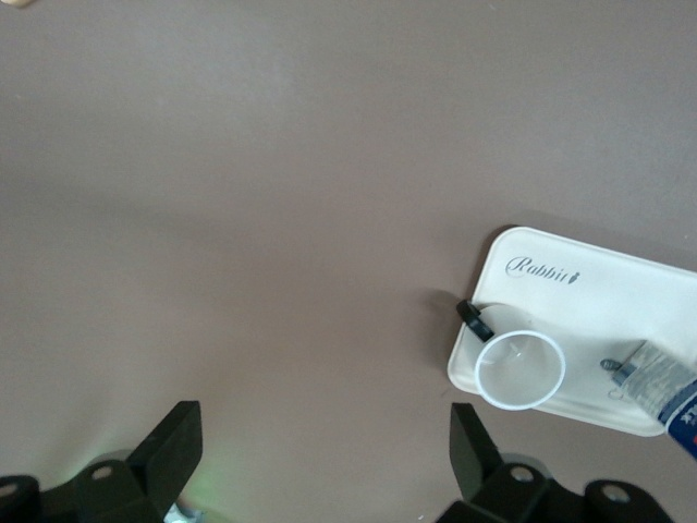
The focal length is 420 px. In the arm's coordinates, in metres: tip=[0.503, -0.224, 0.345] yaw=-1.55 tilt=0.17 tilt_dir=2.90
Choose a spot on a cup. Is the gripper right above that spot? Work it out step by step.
Cup: pixel (521, 362)
Spot straight below the gripper: (356, 244)
Gap right in the picture ~ 0.205 m
Gap up in the picture ~ -0.150 m
Picture right, in the arm's axes = (cos(yaw), sin(yaw)) = (cos(-1.55), sin(-1.55)) = (0.021, -1.000)
Picture up, in the arm's axes = (-sin(yaw), cos(yaw)) = (1.000, 0.021)
Move = gap right * picture right + gap up * picture up = 0.205 * (0.021, -1.000) + (-0.150) * (1.000, 0.021) = (-0.146, -0.208) m
New position = tip + move = (0.503, -0.224) + (-0.146, -0.208) = (0.357, -0.432) m
Distance to move = sqrt((-0.146)**2 + (-0.208)**2) = 0.254 m
Lined up (within 0.02 m)? 0.254 >= 0.02, so no
